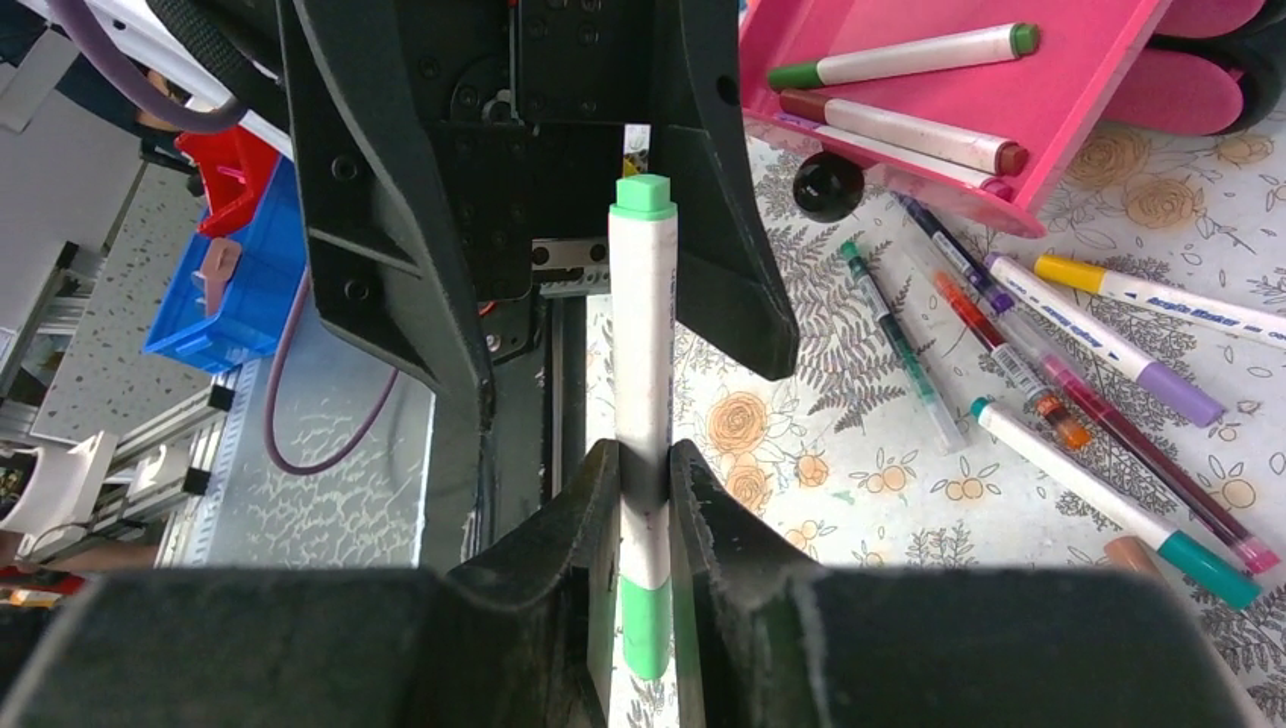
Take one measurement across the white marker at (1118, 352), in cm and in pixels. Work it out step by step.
True size: about 12.1 cm
Endpoints: (986, 259), (1214, 419)
Apparent size = sqrt((1214 - 986)^2 + (419 - 259)^2) = 279 px
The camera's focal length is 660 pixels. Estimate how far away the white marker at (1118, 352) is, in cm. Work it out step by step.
Depth = focal length * true size / apparent size = 660 * 12.1 / 279 = 28.6 cm
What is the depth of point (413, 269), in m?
0.14
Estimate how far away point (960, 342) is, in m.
0.34
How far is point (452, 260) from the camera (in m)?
0.13
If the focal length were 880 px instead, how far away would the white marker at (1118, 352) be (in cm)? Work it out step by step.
Depth = focal length * true size / apparent size = 880 * 12.1 / 279 = 38.2 cm
